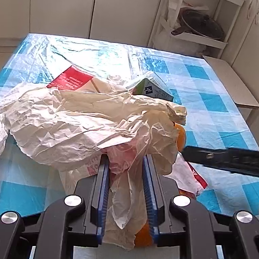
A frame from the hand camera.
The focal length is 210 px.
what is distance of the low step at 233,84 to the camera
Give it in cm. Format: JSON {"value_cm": 86.3}
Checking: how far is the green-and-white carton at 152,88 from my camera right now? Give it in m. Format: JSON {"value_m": 0.236}
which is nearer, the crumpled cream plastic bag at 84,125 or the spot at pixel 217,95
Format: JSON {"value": "crumpled cream plastic bag at 84,125"}
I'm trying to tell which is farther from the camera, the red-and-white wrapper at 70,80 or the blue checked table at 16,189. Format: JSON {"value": "red-and-white wrapper"}
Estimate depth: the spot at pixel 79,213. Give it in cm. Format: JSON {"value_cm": 7.6}
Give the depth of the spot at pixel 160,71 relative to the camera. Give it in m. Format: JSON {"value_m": 0.455}
